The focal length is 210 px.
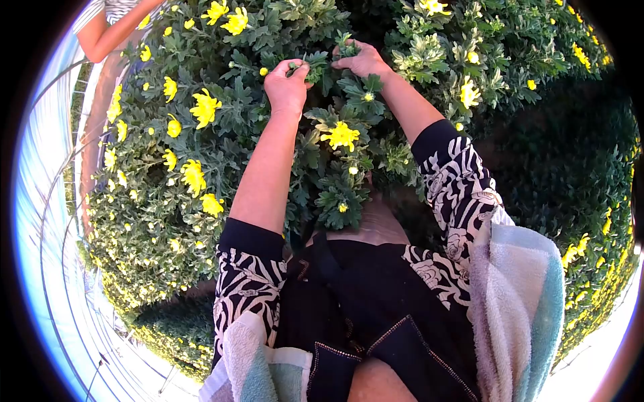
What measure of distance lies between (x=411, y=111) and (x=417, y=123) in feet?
0.078

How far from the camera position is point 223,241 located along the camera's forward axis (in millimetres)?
240

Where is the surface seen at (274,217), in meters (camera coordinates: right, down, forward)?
(-0.081, 0.015, 0.278)

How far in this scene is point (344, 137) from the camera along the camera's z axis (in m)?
0.304

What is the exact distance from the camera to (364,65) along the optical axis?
0.307 meters

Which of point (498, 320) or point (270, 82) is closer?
point (498, 320)

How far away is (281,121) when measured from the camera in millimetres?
286

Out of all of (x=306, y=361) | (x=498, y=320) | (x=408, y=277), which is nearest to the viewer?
(x=498, y=320)

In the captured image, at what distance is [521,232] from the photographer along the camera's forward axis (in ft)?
0.442

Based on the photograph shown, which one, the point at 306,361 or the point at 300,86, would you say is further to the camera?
the point at 300,86

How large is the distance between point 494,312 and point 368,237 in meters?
0.306

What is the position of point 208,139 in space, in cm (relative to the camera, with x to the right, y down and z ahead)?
(-31.1, -16.7, 42.7)

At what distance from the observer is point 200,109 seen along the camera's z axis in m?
0.278

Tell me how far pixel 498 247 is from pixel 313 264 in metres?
0.272

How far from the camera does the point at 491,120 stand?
2.878 ft

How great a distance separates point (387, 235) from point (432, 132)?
251mm

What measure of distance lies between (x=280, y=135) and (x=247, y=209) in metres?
0.119

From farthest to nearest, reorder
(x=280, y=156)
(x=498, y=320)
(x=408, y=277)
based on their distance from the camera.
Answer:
(x=280, y=156)
(x=408, y=277)
(x=498, y=320)

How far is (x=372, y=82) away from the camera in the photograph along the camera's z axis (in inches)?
11.71

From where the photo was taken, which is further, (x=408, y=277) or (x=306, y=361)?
(x=408, y=277)

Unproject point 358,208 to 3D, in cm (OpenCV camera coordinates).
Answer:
(4.8, 0.3, 39.6)

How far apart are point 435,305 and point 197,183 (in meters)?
0.444

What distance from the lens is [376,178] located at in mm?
1173
